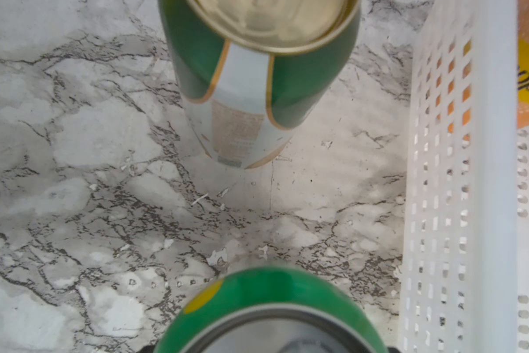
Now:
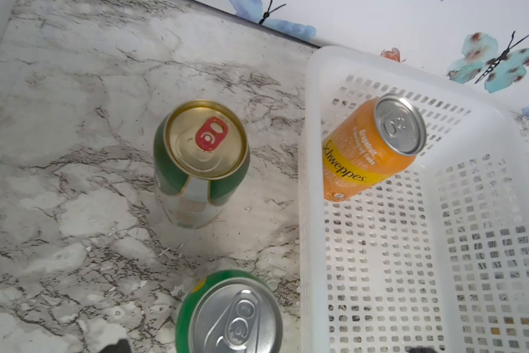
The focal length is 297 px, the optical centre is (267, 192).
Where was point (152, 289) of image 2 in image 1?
[180, 252]
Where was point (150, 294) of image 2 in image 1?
[178, 259]
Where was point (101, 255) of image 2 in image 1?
[110, 198]
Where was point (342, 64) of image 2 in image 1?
out of view
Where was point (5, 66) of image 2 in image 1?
out of view
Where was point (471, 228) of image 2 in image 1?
out of view
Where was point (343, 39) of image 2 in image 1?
out of view
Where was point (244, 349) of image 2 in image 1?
out of view
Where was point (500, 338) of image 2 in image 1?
out of view
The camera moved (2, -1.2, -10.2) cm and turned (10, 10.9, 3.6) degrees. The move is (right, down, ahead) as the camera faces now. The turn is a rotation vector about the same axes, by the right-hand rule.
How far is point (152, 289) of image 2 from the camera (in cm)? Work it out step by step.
Match in image 1: (180, 252)
Lens distortion: small, but non-square pixels can throw off triangulation
Estimated depth: about 25.6 cm
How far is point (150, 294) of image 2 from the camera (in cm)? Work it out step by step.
Match in image 1: (178, 259)
Lens distortion: small, but non-square pixels can throw off triangulation
Estimated depth: about 25.4 cm
